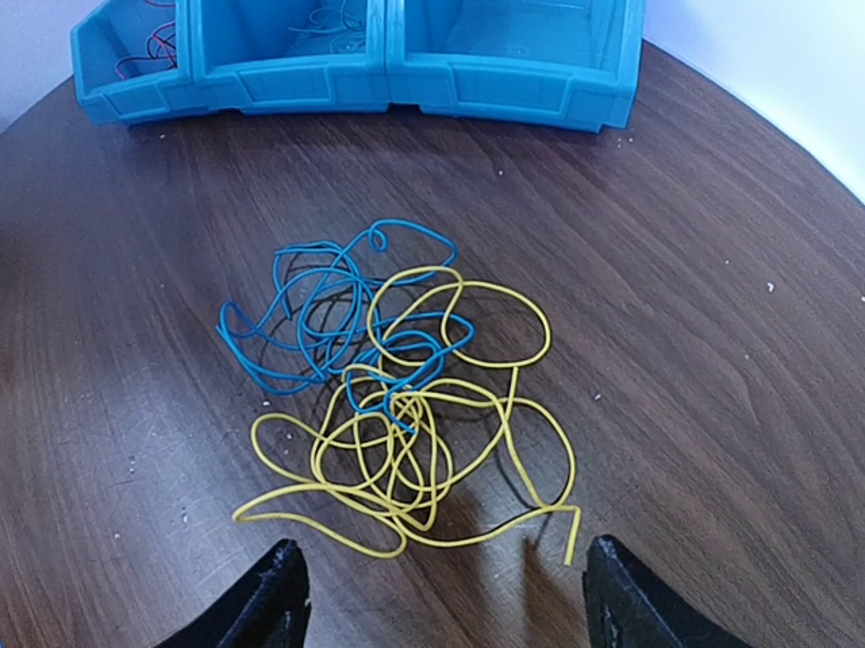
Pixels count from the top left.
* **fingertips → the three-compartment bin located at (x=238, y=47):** 37.9 centimetres
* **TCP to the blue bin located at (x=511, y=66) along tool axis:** 21.9 centimetres
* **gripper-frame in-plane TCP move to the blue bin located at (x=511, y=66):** 4.1 centimetres right / 12.8 centimetres up
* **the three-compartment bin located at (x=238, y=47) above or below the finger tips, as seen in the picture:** above
